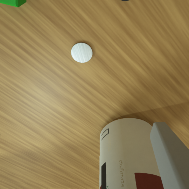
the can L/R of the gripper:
right
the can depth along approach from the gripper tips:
3 centimeters
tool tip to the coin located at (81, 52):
9 centimeters
